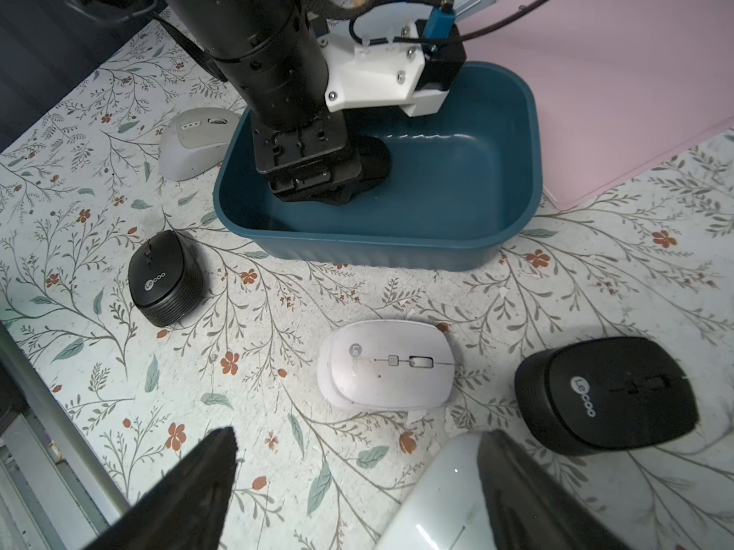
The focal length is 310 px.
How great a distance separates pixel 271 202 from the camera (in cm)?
30.1

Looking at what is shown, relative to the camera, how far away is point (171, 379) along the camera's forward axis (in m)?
0.262

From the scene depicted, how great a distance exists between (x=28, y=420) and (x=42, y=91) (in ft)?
1.581

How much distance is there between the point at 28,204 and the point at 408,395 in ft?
1.696

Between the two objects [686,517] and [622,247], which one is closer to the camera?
[686,517]

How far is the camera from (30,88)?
45.2 cm

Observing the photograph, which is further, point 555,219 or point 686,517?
point 555,219

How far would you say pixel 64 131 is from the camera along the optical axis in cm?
43.2

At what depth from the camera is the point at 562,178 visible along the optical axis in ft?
0.890

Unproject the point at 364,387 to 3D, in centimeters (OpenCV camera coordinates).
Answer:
(-0.2, 6.9, 20.6)

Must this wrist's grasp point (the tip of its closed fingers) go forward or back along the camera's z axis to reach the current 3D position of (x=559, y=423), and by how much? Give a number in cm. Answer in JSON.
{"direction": "forward", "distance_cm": 8.5}

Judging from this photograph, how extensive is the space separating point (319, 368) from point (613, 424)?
18.0cm

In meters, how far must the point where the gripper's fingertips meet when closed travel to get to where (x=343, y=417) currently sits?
0.142

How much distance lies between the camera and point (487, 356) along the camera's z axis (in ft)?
0.751

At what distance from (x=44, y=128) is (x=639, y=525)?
765 mm

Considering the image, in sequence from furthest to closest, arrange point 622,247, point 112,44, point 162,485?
1. point 112,44
2. point 622,247
3. point 162,485

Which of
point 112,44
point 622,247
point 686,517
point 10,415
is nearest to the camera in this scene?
point 686,517

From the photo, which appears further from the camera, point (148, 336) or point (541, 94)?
point (541, 94)

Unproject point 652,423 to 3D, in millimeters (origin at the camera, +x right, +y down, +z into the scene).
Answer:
(159, 77, 178)

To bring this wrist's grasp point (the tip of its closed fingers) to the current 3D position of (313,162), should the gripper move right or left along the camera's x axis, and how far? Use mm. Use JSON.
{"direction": "left", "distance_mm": 35}

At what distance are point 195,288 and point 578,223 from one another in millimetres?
333

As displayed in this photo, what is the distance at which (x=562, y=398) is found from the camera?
18.5 centimetres

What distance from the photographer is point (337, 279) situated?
27.2 centimetres

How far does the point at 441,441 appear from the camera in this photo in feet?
0.700

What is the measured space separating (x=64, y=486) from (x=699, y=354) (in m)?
0.471

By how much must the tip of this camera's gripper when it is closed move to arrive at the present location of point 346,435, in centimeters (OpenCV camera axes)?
(-1.3, 5.8, 12.7)

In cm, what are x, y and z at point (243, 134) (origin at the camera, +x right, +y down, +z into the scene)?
(-10.9, -11.5, 26.7)
